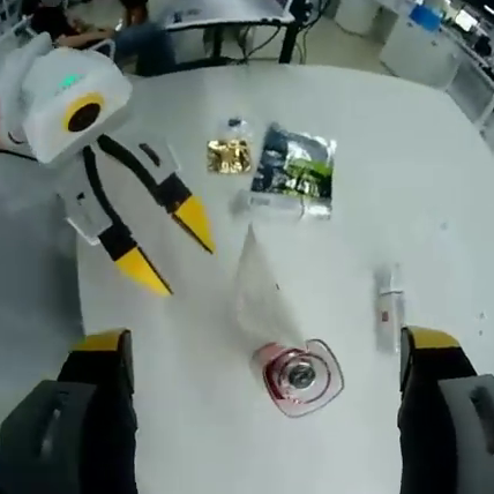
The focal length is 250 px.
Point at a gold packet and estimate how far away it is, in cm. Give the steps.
Position in the image: (229, 155)
Edges: (208, 156), (249, 156)
Apparent size = 249 - 208 = 41 px
Physical size ≈ 6.3 cm
Distance from the camera = focal length × physical size / apparent size = 250 × 6.3 / 41 = 38.4 cm
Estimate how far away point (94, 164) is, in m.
0.148
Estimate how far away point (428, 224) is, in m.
0.372
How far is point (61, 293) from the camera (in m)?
0.231
